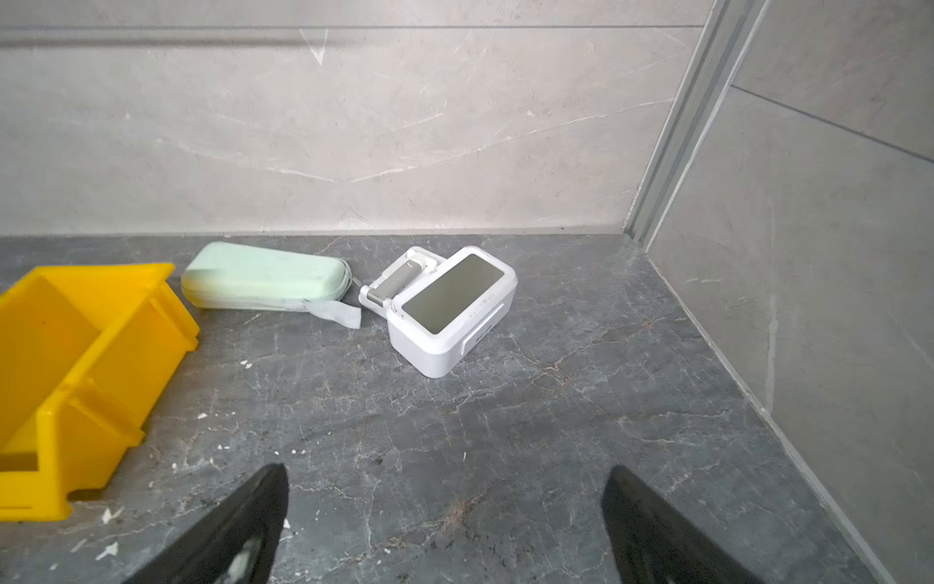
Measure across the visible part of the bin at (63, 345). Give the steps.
Actual span ≈ 17.8 cm
Edges: (99, 266), (99, 488)
Span in the image = 488 − 266 = 222 px
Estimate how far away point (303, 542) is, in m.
0.22
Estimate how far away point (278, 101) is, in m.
0.40
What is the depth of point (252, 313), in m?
0.36
